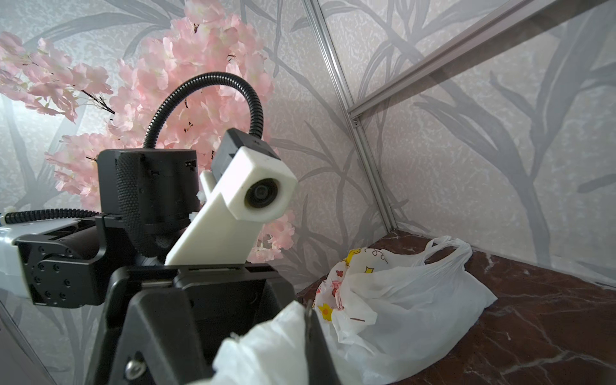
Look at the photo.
To be in line with the printed white bag at [398, 308], the fingertips should slide 0.175 m to the right.
The forward offset of the printed white bag at [398, 308] from the gripper's fingertips along the gripper's axis is 0.202 m.
